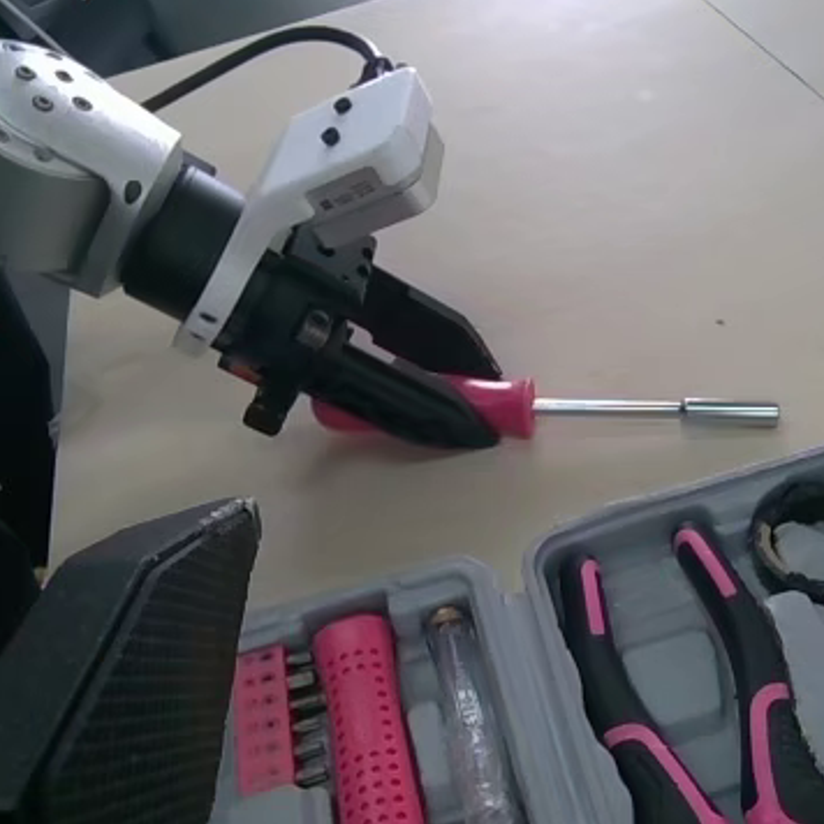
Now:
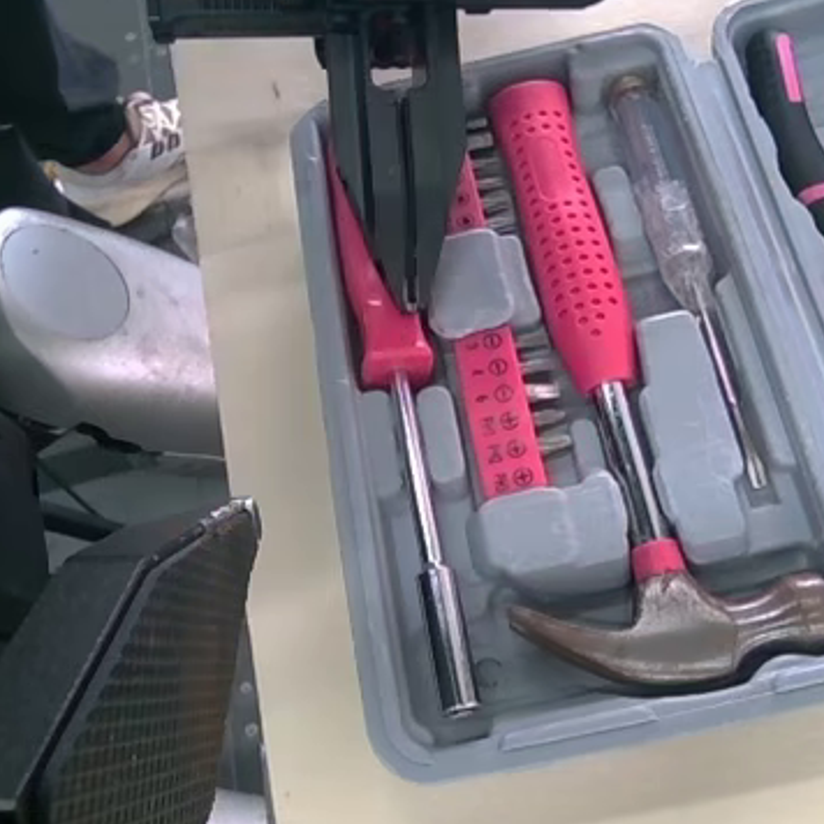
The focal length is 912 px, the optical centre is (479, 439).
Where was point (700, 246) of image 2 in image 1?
[502, 802]
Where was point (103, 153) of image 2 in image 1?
hidden
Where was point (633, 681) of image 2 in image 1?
out of view
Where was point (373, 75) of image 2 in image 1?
hidden
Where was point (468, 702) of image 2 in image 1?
out of view
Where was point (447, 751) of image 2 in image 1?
out of view
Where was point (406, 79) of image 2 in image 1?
hidden
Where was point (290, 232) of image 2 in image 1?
hidden
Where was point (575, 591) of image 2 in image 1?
out of view
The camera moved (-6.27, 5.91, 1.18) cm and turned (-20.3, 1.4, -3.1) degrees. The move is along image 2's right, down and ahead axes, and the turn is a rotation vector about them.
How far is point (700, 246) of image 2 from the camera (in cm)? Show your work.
Same point in image 1: (502, 802)
Lens distortion: small
With the camera's turn undone = (502, 802) rotated by (20.3, -1.4, 3.1) degrees = (469, 462)
Parallax in x = 469 − 700 = -231 px
Pixels from centre = 469 − 479 = -10 px
Depth = (focal length × move right − pixels from centre × move ahead) / parallax = (912 × (-6.27) − (-10) × 1.18) / (-231) = (-5718.24 − (-11.8)) / (-231) = -5706.44 / (-231) = 24.7 cm
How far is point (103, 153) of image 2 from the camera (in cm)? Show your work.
Same point in image 1: hidden, so can't triangulate
Estimated depth ≈ 106.9 cm
